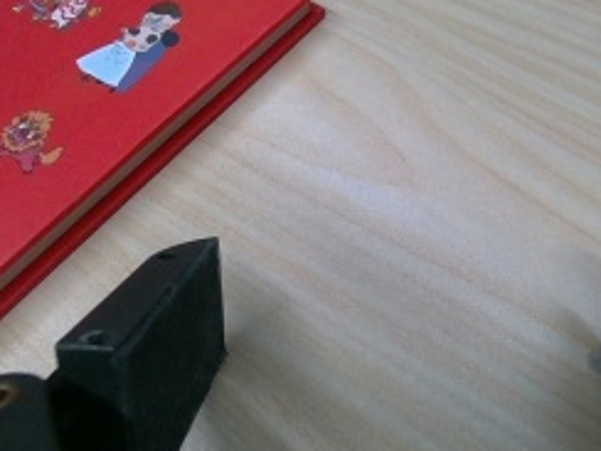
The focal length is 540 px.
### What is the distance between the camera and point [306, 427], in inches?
3.7 inches

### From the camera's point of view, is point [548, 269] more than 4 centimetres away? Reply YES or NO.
YES

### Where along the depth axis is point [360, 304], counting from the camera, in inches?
4.1 inches

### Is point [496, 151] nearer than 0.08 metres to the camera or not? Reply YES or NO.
NO

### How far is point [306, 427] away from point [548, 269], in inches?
2.3 inches

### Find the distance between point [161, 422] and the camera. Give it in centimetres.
7.0 centimetres

